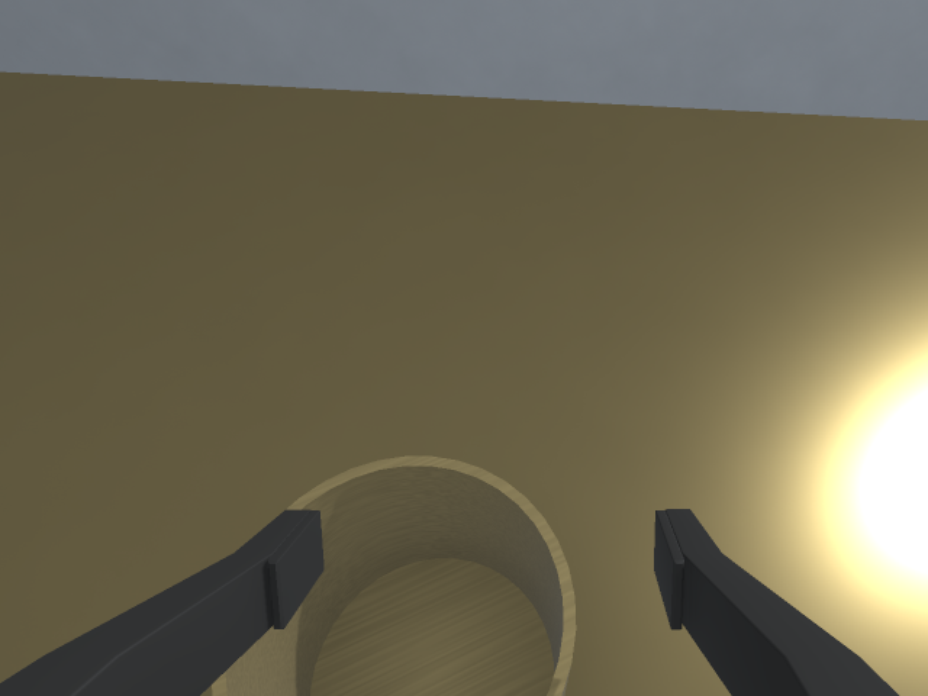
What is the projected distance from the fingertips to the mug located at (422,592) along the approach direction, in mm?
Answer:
80 millimeters.
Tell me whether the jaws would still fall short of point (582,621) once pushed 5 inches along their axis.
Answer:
nope
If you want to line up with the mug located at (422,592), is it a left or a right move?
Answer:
For the mug located at (422,592), it's left.
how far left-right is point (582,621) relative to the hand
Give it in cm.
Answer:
Approximately 2.4 centimeters to the right.
